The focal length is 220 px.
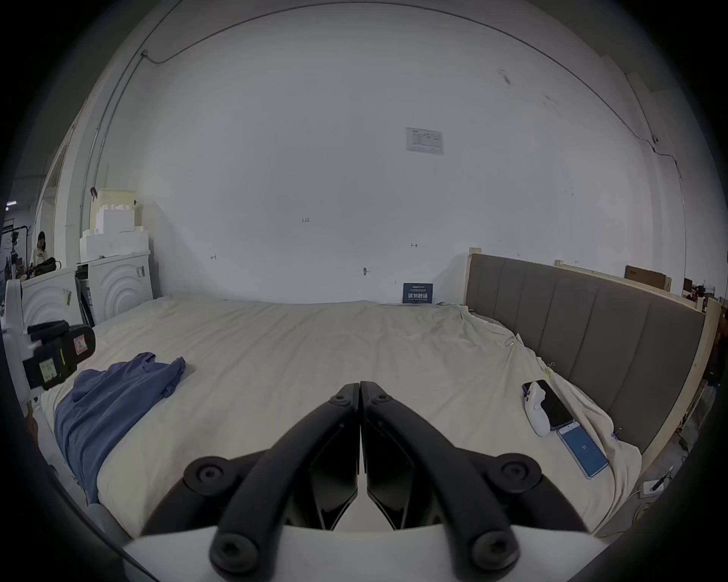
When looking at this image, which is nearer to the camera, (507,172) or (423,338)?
(423,338)

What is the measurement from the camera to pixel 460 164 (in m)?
1.048

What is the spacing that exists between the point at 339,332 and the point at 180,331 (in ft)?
2.162

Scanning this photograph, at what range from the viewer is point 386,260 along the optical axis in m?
1.177

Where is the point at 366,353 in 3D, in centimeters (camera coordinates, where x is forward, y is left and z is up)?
(63.4, -0.5, -18.8)

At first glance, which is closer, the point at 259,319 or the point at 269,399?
the point at 269,399

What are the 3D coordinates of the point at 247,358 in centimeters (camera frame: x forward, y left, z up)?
(55.3, 34.2, -19.7)

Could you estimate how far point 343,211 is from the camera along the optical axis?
1.116 meters

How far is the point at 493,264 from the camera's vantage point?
2.741ft

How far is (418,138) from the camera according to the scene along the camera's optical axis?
3.334ft

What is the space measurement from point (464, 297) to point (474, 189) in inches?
25.75

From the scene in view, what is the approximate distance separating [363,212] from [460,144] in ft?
2.448

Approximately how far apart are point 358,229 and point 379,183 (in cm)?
27.9

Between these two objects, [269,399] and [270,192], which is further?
[270,192]

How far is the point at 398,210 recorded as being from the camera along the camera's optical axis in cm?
111.7

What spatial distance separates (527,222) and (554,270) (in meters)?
0.905

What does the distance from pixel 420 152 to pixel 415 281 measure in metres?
0.755

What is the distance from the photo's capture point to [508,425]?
31.8cm

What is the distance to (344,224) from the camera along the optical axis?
1.132 m

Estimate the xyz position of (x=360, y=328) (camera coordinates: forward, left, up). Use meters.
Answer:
(0.823, 0.017, -0.142)

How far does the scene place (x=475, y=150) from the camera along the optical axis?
1.021 meters

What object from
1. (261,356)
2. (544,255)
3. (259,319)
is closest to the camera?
(261,356)

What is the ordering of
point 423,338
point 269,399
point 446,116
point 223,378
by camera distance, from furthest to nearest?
point 446,116
point 423,338
point 223,378
point 269,399
